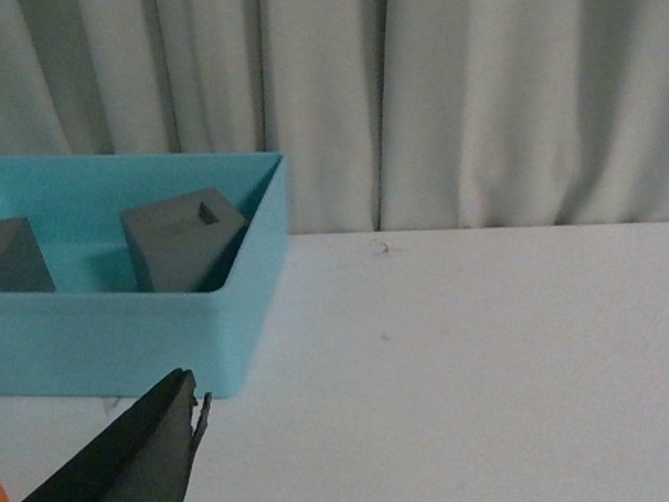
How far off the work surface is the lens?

The camera is at 0.342 meters.

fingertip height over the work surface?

The tips are 0.270 meters up.

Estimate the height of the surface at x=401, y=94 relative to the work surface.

Its height is 0.158 meters.

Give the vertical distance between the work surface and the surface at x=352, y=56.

Its height is 0.192 meters.

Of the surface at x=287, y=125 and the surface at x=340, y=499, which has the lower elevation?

The surface at x=340, y=499 is lower.

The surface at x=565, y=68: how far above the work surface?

Its height is 0.177 meters.

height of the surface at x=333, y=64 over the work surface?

Its height is 0.186 meters.

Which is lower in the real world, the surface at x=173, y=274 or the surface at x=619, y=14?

It's the surface at x=173, y=274.

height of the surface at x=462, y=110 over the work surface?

Its height is 0.144 meters.

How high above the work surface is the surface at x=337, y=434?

Its height is 0.000 meters.

